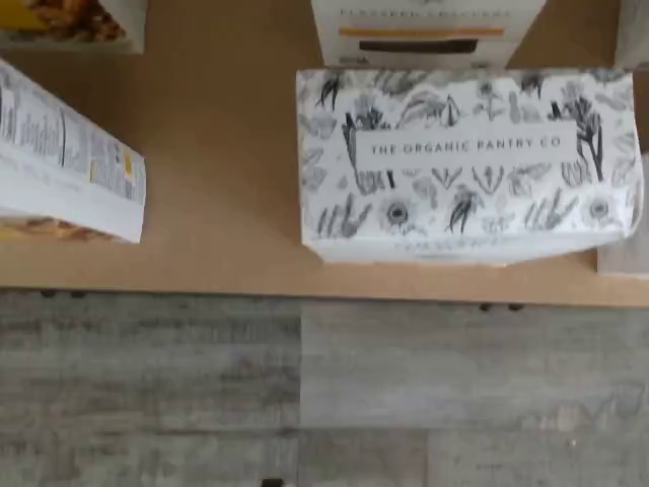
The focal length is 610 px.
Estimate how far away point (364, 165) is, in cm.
22.1
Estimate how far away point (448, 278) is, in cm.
40.0
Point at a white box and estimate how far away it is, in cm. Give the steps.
Pixel: (420, 35)
Edge pixels: (319, 34), (524, 34)
Size in pixels = 524 - 319 = 205 px
Physical size ≈ 10.7 cm
Depth = focal length · physical size / size in pixels = 610 · 10.7 / 205 = 31.8 cm
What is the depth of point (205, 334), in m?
0.478
